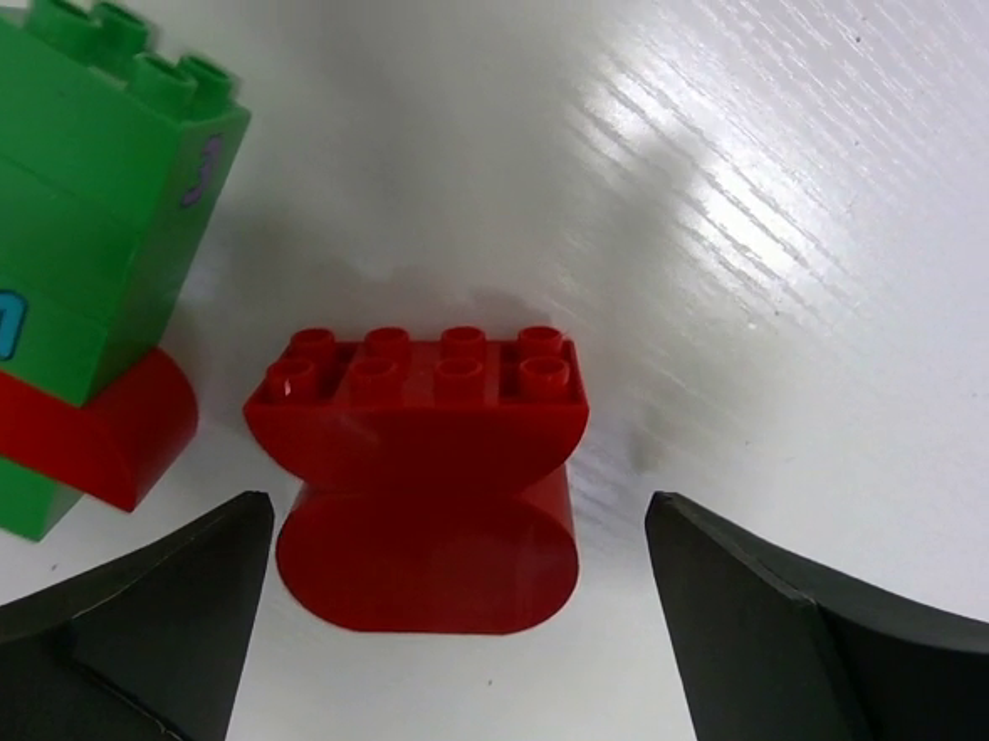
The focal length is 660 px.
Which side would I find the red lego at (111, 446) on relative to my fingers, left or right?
left
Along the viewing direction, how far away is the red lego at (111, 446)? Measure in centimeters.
about 12.7 cm
